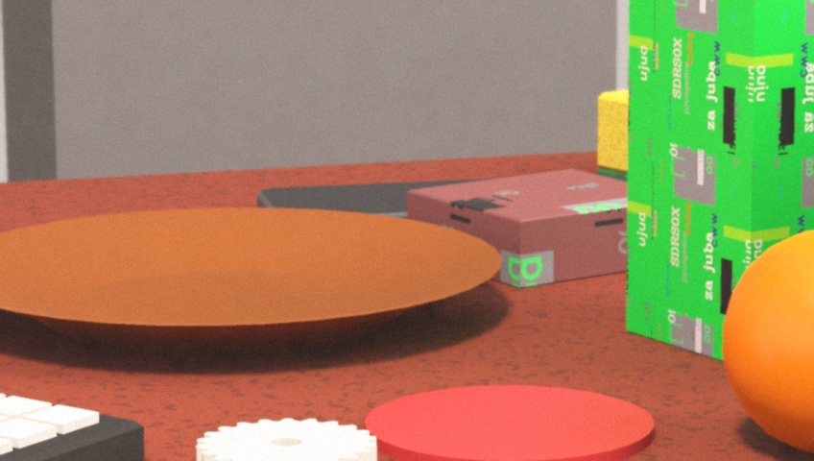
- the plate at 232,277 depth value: 113.8 centimetres
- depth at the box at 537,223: 113.2 centimetres
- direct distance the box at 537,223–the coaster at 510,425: 22.0 centimetres
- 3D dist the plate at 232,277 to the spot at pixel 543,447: 26.8 centimetres
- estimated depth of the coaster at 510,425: 92.2 centimetres
